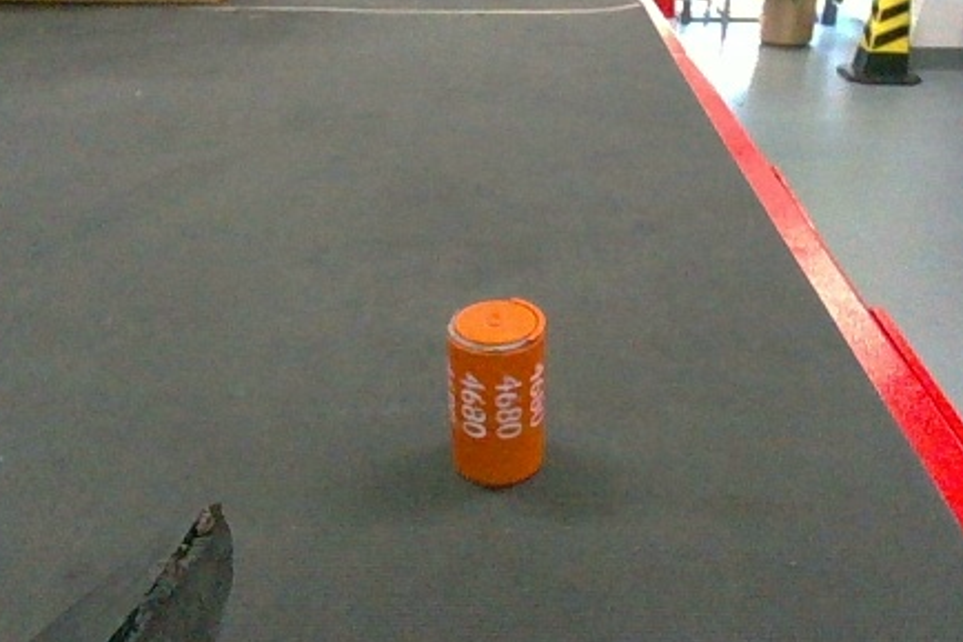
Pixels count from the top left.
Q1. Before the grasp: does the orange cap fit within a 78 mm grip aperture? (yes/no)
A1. Yes

